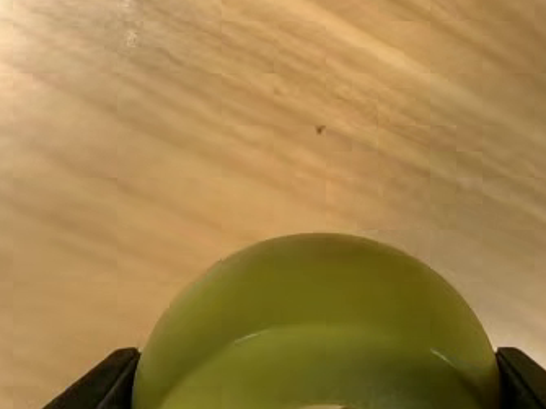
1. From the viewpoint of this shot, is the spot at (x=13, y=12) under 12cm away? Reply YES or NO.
NO
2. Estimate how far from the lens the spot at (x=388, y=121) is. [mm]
Around 188mm
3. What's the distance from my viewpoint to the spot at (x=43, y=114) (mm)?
Around 189mm
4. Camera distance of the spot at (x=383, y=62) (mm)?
Around 180mm
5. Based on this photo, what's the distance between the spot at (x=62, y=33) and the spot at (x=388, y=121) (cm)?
Around 9.7cm
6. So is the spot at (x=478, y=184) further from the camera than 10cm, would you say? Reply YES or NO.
YES
